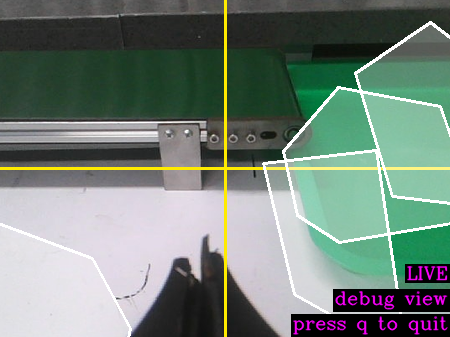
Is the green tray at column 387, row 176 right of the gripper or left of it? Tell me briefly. Going by the photo, right.
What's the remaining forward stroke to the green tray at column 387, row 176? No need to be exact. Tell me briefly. Approx. 249 millimetres.
